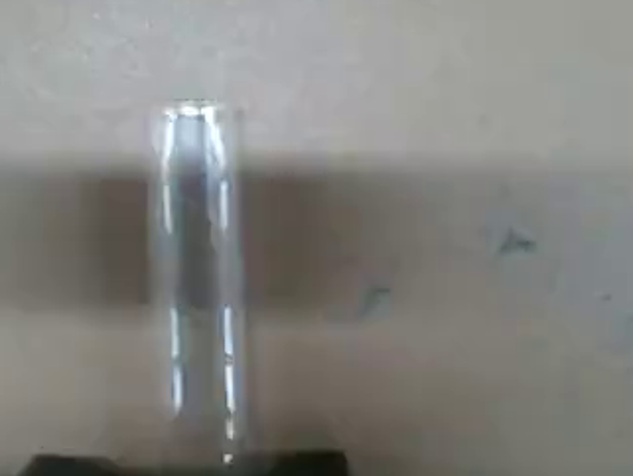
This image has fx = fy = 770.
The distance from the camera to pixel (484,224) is 16.0 cm.
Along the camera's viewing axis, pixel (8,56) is 14.4 cm out.
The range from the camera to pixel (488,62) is 15.6 cm.
